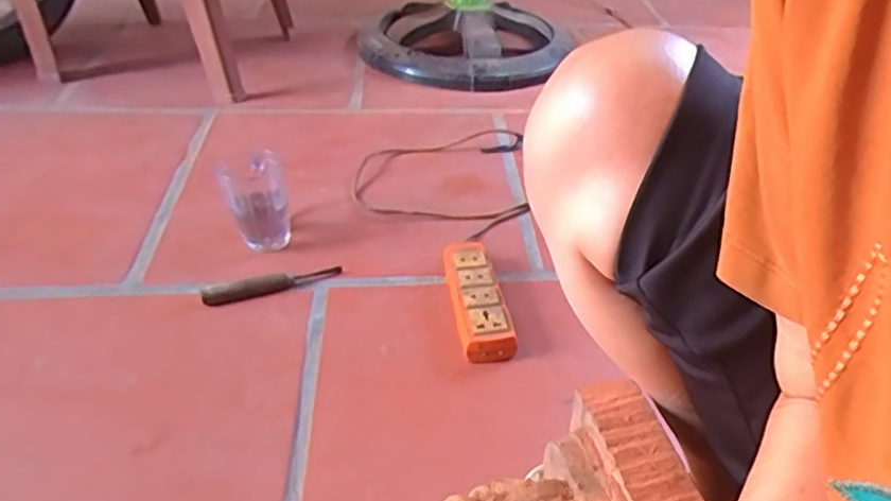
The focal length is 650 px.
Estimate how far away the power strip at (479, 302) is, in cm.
81.2
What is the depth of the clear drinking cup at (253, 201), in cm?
86.9
